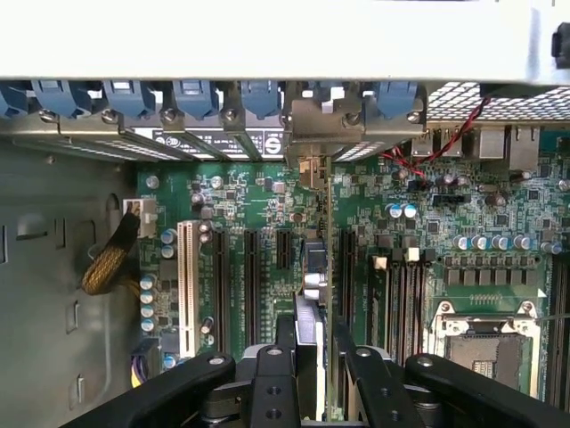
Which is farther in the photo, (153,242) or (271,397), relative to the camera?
(153,242)

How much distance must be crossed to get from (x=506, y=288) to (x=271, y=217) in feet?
0.54

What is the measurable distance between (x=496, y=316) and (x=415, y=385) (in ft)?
0.56

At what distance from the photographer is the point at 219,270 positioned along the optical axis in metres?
0.23

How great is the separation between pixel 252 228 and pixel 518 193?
0.18 m

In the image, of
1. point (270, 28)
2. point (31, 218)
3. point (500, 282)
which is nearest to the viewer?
point (270, 28)

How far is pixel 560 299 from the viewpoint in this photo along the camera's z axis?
0.23 meters

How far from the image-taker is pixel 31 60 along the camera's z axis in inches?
2.88

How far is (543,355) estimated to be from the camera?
0.24 meters

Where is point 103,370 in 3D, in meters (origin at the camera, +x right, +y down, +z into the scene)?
(-0.103, 0.087, 0.198)

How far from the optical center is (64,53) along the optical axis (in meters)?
0.07

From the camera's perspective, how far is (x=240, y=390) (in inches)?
3.76

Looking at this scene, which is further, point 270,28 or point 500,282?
point 500,282

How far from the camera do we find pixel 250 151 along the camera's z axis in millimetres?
182

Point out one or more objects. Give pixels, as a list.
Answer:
- gpu (325, 267)

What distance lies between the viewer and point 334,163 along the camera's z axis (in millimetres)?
227

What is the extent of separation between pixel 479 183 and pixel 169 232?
8.01 inches

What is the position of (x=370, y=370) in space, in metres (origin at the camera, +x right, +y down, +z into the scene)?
(0.023, 0.041, 0.094)
